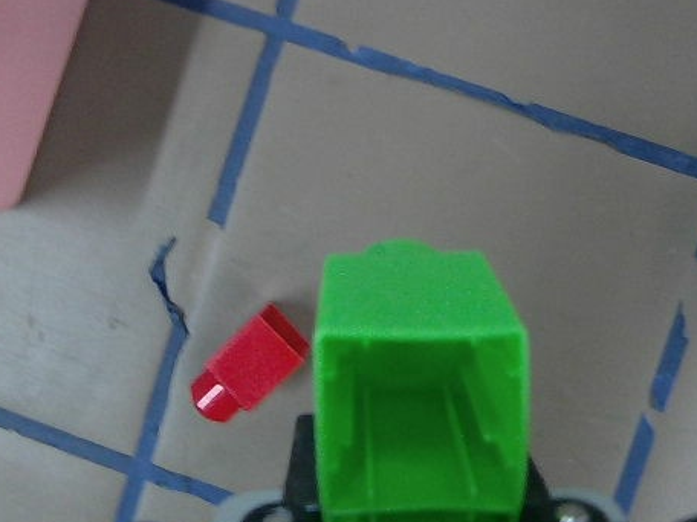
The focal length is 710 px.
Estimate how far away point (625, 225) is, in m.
0.35
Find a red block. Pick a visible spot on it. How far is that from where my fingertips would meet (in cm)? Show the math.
Where the fingertips would meet: pixel (403, 458), depth ≈ 16.0 cm
Red block: pixel (268, 348), depth ≈ 33.3 cm
Forward = object depth - fingertip depth = 33.3 - 16.0 = 17.3 cm
Right of the fingertips ≈ -5.1 cm
Down from the fingertips ≈ 1.1 cm
Straight-line distance = √(forward² + right² + down²) = √(17.3² + (-5.1)² + 1.1²) = 18.1 cm
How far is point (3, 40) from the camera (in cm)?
29.5
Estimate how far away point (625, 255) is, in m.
0.35
